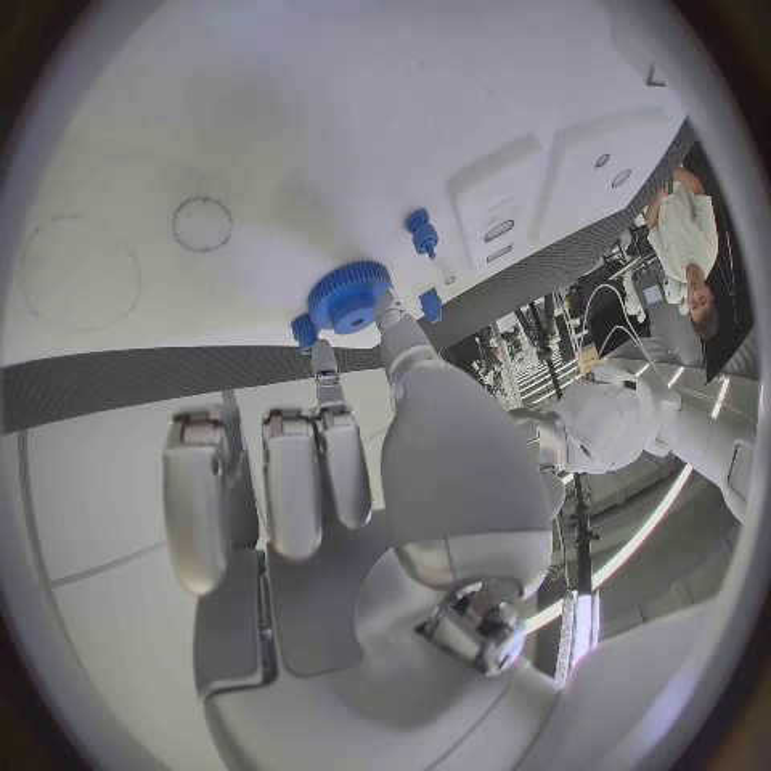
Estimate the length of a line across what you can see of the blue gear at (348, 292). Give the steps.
Physical size: about 4.5 cm
Edge pixels: (330, 329), (363, 263)
Apparent size = sqrt((363 - 330)^2 + (329 - 263)^2) = 74 px
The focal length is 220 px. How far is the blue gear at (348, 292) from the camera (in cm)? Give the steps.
Distance = focal length * physical size / apparent size = 220 * 4.5 / 74 = 13.4 cm
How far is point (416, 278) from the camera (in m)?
0.177
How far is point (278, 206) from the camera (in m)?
0.071
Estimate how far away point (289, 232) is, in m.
0.086
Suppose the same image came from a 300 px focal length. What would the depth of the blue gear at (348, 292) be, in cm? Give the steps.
Distance = focal length * physical size / apparent size = 300 * 4.5 / 74 = 18.2 cm
